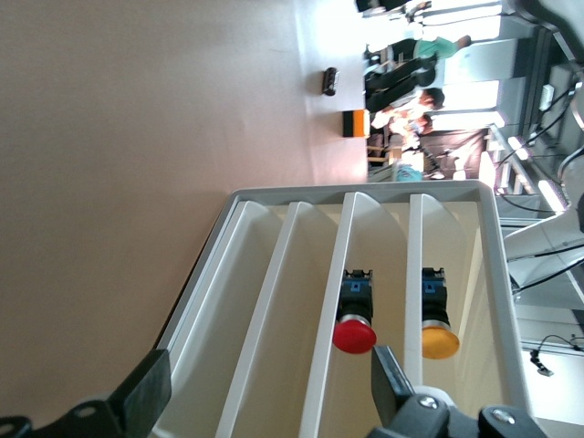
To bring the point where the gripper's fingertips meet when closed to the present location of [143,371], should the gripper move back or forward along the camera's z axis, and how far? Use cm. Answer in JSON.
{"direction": "back", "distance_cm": 3.6}

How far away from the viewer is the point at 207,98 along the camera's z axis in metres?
0.385

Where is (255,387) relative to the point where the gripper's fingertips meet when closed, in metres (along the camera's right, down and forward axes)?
(-0.023, 0.074, 0.127)

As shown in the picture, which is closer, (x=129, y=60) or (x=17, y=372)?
(x=17, y=372)

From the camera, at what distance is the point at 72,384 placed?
0.789ft

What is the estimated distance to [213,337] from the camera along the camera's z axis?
0.350 metres

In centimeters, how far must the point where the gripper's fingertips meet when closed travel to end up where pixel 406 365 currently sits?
12.8

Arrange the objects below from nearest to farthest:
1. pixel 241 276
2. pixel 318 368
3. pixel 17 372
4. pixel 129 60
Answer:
pixel 17 372, pixel 318 368, pixel 129 60, pixel 241 276

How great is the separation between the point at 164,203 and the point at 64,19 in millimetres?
152

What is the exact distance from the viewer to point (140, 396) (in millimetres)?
122

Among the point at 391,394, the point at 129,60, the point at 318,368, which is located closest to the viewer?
the point at 391,394

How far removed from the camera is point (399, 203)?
0.378 metres

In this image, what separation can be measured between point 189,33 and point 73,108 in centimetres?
16.6

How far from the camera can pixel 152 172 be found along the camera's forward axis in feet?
1.014

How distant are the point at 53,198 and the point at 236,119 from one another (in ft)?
0.865

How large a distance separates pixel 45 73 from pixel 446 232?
14.39 inches

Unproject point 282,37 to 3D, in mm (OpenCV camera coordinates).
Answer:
(-21, -306, 581)

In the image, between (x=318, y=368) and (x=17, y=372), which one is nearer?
(x=17, y=372)

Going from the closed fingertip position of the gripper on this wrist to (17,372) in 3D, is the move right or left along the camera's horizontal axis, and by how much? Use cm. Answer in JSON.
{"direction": "left", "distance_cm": 15.3}

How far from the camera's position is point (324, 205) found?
406mm

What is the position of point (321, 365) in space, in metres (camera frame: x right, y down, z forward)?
(0.020, 0.104, 0.258)

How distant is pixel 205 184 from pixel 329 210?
142mm

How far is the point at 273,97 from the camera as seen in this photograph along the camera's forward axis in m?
0.553

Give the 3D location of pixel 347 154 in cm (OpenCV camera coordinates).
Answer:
(16.5, -21.6, 111.9)

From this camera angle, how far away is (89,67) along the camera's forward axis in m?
0.246

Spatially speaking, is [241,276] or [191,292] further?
[241,276]

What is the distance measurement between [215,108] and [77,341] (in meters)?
0.272
